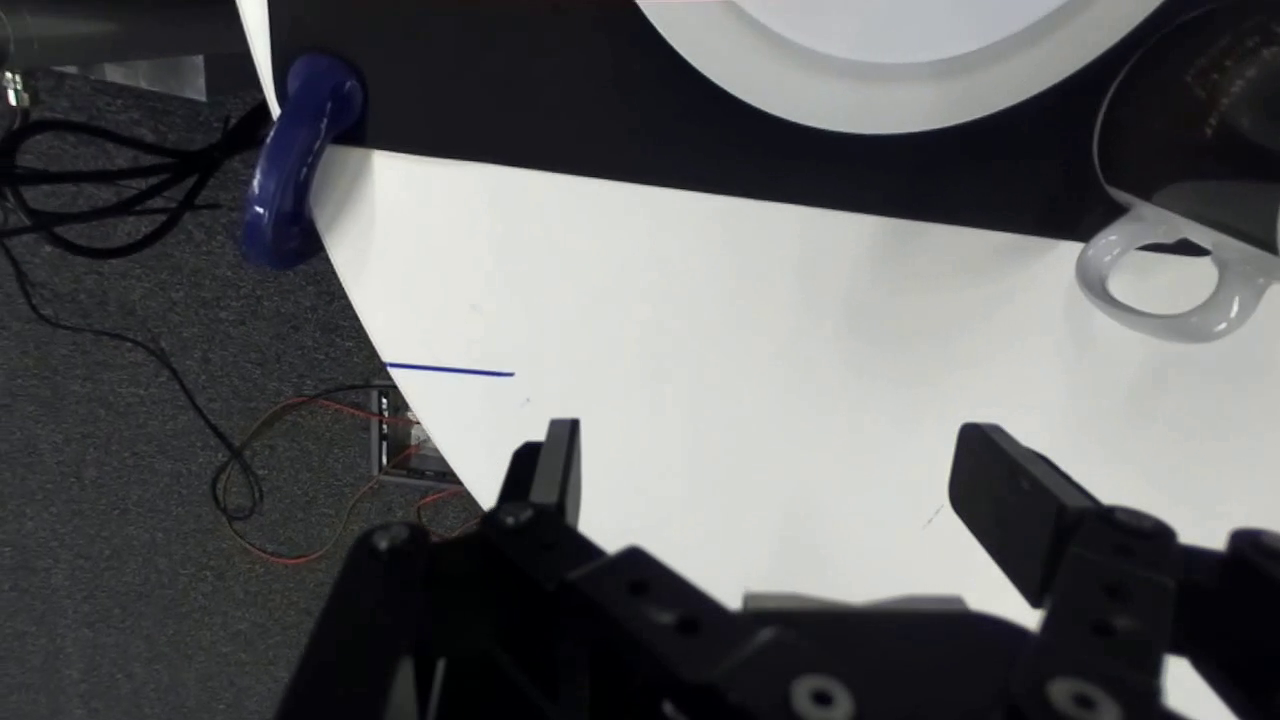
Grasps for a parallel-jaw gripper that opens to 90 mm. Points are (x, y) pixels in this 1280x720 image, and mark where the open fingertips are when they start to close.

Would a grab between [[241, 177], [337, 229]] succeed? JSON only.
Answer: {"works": true}

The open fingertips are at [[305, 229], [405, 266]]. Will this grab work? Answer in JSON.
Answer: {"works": false, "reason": "finger_hits_object"}

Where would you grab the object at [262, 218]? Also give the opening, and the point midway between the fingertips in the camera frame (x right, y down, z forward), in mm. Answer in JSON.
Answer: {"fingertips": [[252, 142], [343, 190]], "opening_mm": 40, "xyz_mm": [-142, -83, 294]}

